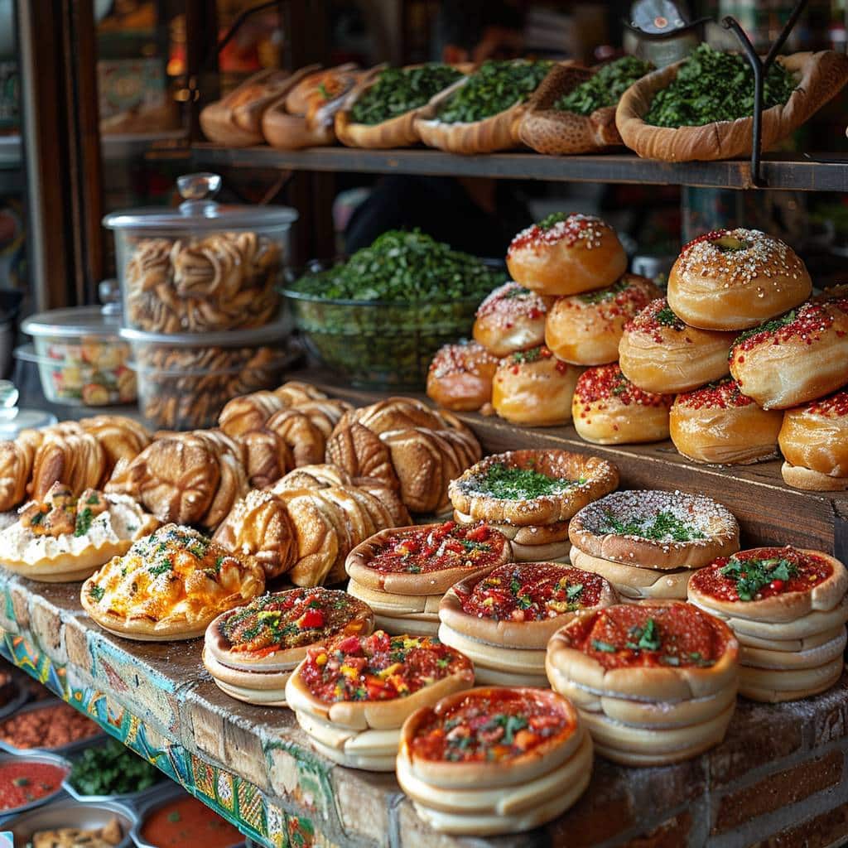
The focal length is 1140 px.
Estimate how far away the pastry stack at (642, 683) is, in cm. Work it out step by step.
Opposite edges: (547, 679), (739, 679)
Physical span ≈ 33.1 cm
Span in pixels = 739 - 547 = 192 px
Distance from the camera = focal length × physical span / span in pixels = 1140 × 33.1 / 192 = 196.5 cm
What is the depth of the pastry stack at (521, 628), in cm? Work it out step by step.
Opposite edges: (440, 603), (616, 601)
Physical span ≈ 33.8 cm
Span in pixels = √((616 - 440)² + (603 - 601)²) = 176 px
Distance from the camera = focal length × physical span / span in pixels = 1140 × 33.8 / 176 = 218.9 cm
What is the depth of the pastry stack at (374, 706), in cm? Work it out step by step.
Opposite edges: (285, 685), (473, 685)
Physical span ≈ 33.3 cm
Span in pixels = 473 - 285 = 188 px
Distance from the camera = focal length × physical span / span in pixels = 1140 × 33.3 / 188 = 201.9 cm
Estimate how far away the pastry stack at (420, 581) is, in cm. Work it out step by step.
Opposite edges: (346, 560), (510, 560)
Physical span ≈ 35.6 cm
Span in pixels = 510 - 346 = 164 px
Distance from the camera = focal length × physical span / span in pixels = 1140 × 35.6 / 164 = 247.5 cm
